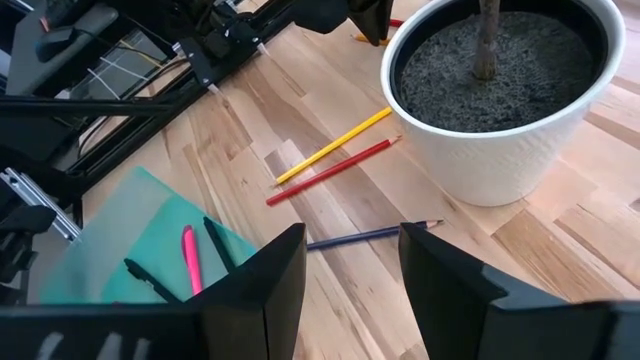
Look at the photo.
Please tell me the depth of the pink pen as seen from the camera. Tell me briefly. Maybe 0.393 m.
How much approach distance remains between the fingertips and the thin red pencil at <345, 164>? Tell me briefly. Approximately 0.257 m.
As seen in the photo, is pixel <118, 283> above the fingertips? No.
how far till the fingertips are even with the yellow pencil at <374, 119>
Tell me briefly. 0.288 m.
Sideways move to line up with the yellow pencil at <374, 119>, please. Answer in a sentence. It's 0.046 m right.
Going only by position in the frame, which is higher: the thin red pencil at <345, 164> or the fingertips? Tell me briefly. The thin red pencil at <345, 164> is higher in the frame.
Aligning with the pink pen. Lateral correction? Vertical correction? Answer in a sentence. Correction is 0.176 m left and 0.158 m down.
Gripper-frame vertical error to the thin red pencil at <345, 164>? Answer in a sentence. Move the gripper 0.057 m down.
